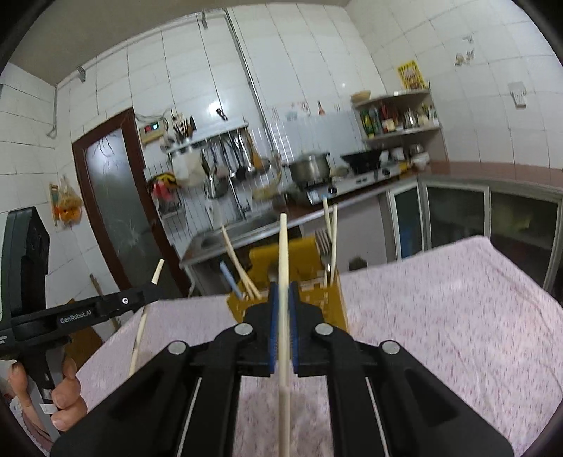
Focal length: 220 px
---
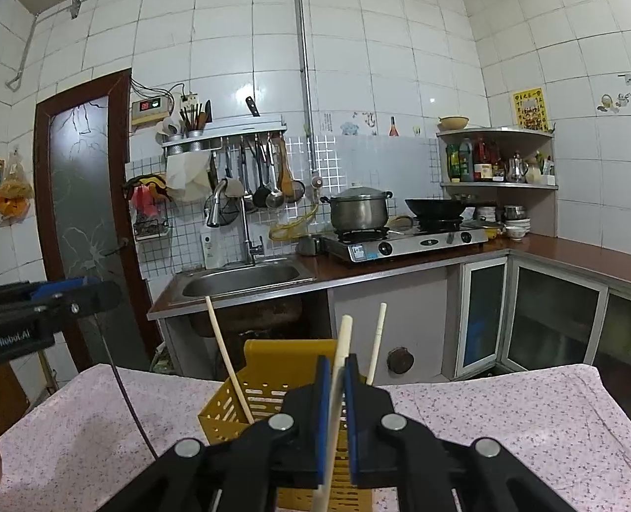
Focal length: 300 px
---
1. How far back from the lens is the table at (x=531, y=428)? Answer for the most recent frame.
0.26 m
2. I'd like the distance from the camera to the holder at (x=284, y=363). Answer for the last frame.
0.28 m
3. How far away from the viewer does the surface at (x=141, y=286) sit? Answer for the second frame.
1.38 m
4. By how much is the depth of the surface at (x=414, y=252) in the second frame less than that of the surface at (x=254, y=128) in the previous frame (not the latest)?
0.25 m
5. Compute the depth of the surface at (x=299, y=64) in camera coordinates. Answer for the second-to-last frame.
1.42 m
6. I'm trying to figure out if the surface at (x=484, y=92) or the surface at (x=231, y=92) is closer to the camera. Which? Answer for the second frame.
the surface at (x=231, y=92)
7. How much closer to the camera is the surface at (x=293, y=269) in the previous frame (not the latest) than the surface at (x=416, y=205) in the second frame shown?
1.05 m
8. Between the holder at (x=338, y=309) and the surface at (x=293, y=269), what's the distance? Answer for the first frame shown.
0.10 m
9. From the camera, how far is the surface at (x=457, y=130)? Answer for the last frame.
1.54 m
